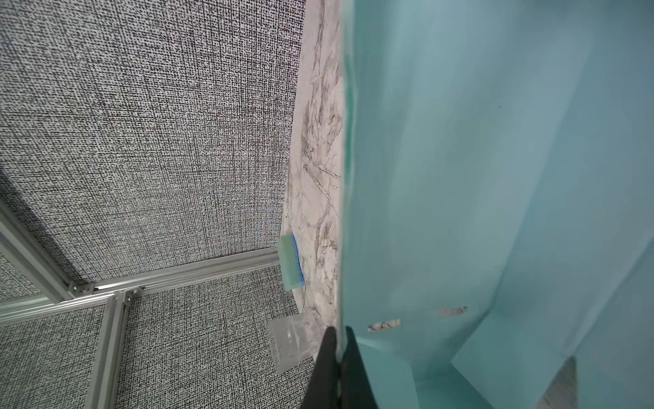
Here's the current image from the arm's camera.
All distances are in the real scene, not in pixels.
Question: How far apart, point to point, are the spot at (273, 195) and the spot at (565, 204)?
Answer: roughly 57.1 cm

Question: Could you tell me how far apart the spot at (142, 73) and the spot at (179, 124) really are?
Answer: ~8.2 cm

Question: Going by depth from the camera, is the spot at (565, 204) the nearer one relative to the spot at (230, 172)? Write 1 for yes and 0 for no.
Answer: 1

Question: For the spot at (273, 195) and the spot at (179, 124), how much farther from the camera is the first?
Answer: Roughly 18.6 cm.

